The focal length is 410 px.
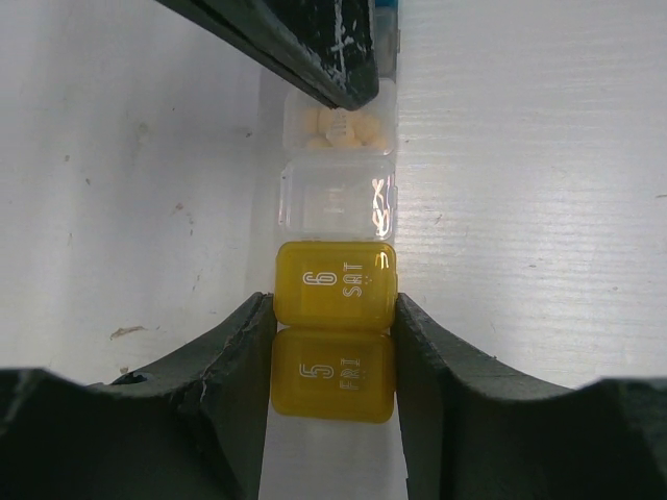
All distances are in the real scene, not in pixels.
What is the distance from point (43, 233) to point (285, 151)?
0.120 m

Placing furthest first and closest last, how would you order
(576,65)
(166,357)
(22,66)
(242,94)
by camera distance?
(22,66) → (242,94) → (576,65) → (166,357)

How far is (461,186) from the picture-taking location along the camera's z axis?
155 millimetres

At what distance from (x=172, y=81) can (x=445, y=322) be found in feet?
0.511

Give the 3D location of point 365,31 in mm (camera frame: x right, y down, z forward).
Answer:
(8, -55, 100)

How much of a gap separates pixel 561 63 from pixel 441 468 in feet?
0.499

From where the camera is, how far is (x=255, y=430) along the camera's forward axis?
110 millimetres

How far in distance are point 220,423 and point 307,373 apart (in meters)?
0.056

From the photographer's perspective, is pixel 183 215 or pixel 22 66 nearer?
pixel 183 215

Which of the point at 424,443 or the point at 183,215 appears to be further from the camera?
the point at 183,215

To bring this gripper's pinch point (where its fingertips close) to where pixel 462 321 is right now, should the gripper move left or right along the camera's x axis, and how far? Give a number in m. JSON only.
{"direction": "right", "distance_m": 0.047}

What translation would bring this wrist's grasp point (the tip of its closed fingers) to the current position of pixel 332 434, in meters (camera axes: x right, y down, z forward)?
(0.000, 0.050, 0.003)

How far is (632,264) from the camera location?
14.2cm

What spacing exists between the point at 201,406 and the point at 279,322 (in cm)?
7.0

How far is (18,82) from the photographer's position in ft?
0.642

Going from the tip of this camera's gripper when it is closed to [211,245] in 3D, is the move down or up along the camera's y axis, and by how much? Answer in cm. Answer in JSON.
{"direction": "up", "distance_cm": 2.2}

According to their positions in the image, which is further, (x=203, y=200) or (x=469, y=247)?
(x=203, y=200)

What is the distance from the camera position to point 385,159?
145mm

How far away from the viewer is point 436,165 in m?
0.157

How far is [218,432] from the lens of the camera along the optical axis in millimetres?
76

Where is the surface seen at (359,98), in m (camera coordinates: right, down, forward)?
(0.007, -0.041, 0.107)

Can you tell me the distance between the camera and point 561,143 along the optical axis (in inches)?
5.92

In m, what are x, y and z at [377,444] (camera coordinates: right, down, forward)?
(0.016, 0.070, 0.150)

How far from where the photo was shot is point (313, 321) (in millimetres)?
134

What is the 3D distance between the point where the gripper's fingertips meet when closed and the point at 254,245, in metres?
0.042

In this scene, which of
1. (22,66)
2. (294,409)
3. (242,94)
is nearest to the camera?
(294,409)

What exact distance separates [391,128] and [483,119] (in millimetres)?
37
